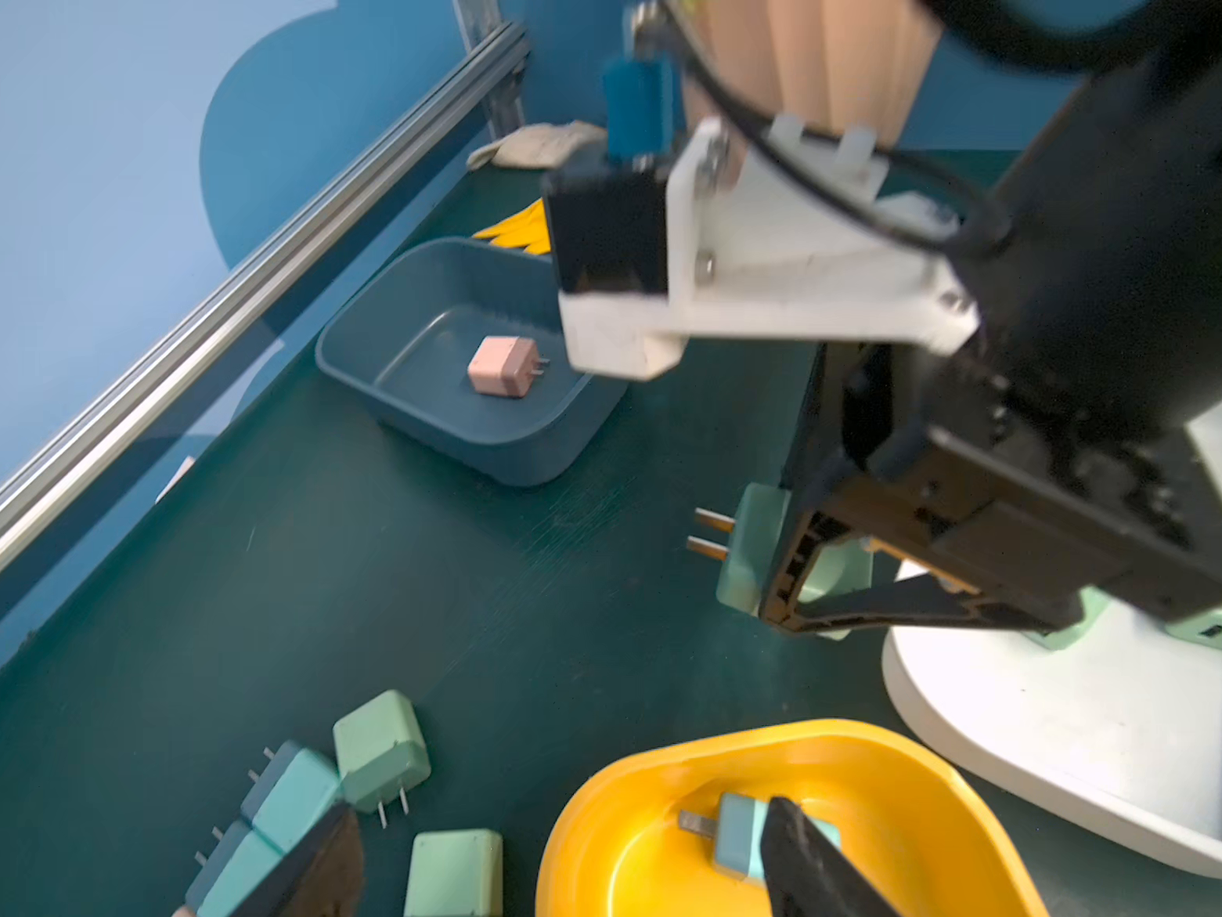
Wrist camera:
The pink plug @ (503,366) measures 56 mm across.
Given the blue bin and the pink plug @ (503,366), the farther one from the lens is the blue bin.
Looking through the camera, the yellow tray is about 234 mm away.
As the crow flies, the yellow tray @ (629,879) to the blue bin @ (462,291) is 427 mm.
